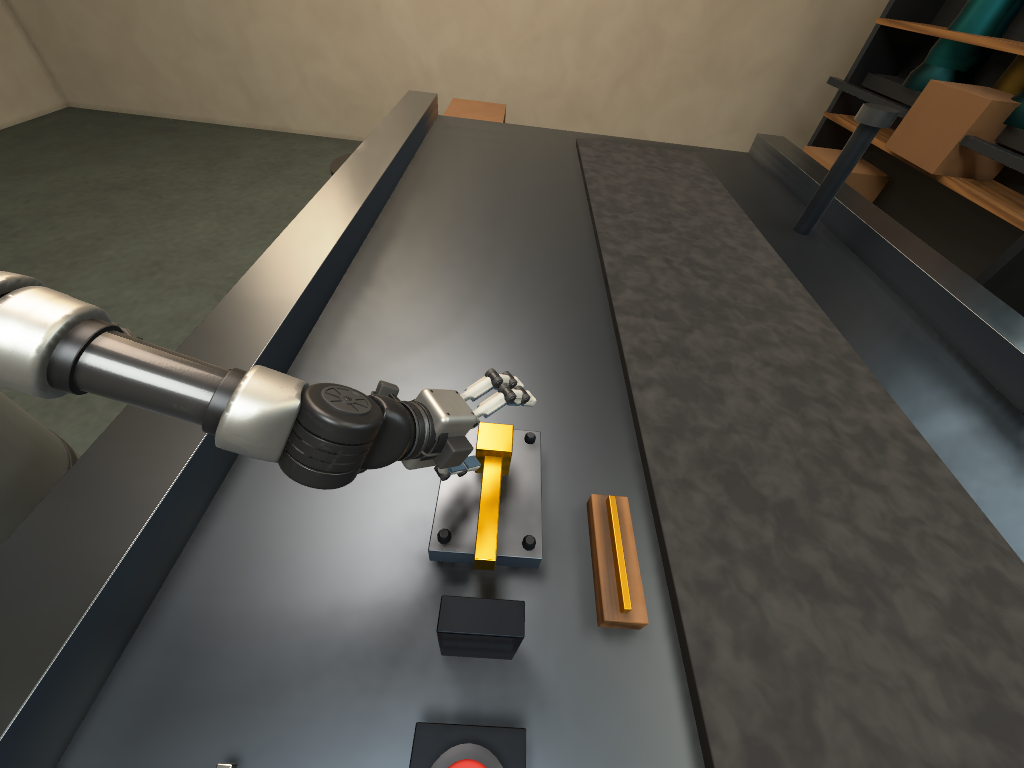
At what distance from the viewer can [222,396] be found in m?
0.31

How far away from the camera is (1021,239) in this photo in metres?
1.72

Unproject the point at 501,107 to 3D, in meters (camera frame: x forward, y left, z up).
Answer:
(2.798, 0.073, 1.919)

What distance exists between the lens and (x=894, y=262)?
1.26m

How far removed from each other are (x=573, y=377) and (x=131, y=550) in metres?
0.73

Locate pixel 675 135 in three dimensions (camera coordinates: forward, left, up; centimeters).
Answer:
(390.1, -158.2, 240.5)

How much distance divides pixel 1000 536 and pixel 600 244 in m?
1.03

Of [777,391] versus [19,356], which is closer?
[19,356]

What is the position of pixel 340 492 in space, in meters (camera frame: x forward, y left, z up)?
(0.642, 0.273, -0.173)

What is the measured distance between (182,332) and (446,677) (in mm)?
2276

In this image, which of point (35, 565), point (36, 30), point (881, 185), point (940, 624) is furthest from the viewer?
point (36, 30)

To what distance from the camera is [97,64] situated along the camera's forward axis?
366.8cm

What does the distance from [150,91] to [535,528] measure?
5571 millimetres

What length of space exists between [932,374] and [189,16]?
5418mm

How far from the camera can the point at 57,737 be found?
1.351 feet

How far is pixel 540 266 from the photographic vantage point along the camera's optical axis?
3.797 ft

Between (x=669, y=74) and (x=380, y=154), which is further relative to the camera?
(x=669, y=74)

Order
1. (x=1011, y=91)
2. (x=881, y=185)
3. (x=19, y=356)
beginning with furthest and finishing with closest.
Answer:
(x=881, y=185)
(x=1011, y=91)
(x=19, y=356)

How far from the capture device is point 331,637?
1.676 ft

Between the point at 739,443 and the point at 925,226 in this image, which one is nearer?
the point at 739,443

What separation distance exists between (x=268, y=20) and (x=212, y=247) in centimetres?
236.8

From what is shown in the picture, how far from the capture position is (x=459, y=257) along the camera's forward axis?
1.15 metres

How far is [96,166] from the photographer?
3.13 m
